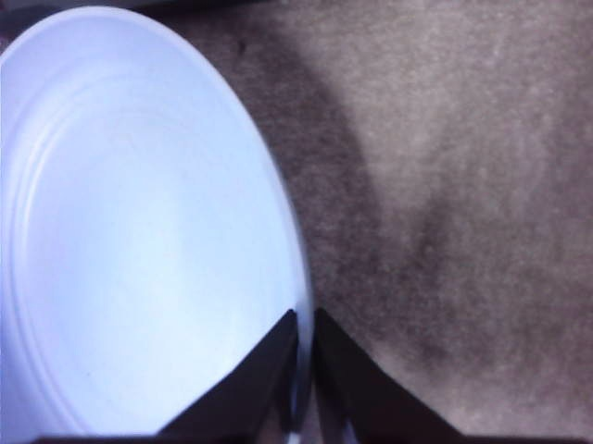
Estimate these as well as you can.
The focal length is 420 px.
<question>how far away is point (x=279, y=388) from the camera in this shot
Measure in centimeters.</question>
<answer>7.9 cm.</answer>
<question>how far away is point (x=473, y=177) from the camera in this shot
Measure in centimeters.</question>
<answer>10.8 cm.</answer>
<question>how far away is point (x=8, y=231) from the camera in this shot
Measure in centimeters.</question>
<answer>19.6 cm.</answer>
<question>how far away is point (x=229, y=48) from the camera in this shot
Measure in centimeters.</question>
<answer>14.2 cm.</answer>
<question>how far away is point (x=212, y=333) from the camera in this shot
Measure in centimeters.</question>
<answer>14.6 cm.</answer>
